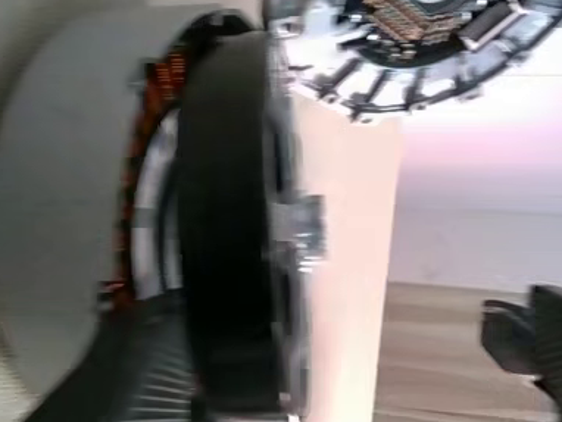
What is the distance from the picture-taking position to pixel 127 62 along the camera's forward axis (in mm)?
107

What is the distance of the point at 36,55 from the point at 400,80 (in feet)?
0.33

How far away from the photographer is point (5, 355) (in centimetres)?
11.8

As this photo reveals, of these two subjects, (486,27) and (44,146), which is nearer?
(44,146)

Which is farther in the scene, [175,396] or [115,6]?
[115,6]

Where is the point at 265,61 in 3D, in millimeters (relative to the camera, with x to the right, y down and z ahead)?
(-3, -26, 104)

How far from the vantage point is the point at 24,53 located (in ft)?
0.40

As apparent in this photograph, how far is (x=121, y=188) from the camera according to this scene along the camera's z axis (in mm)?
97

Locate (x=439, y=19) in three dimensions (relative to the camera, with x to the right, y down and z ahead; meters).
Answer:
(0.044, -0.053, 0.162)

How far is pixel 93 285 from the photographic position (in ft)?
0.31

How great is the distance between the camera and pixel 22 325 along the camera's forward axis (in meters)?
0.10

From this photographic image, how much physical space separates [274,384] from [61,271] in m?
0.04

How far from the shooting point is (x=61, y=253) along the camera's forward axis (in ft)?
0.32

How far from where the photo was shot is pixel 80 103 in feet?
0.34

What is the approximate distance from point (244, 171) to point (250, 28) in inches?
1.84

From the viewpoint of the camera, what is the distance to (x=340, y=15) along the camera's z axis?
15.0 centimetres

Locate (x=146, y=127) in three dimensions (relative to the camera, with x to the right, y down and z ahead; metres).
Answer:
(-0.023, -0.014, 0.102)
